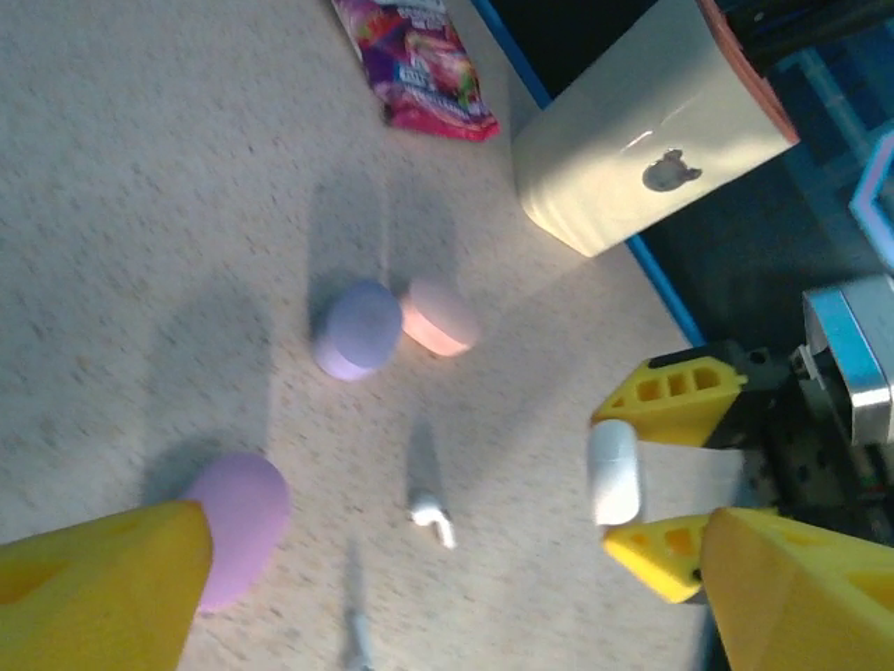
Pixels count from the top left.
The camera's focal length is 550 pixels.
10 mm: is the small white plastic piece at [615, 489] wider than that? yes
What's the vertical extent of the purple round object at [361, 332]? 26 mm
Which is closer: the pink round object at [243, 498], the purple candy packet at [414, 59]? the pink round object
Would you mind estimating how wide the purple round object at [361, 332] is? 41 mm
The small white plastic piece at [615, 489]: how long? 43 mm
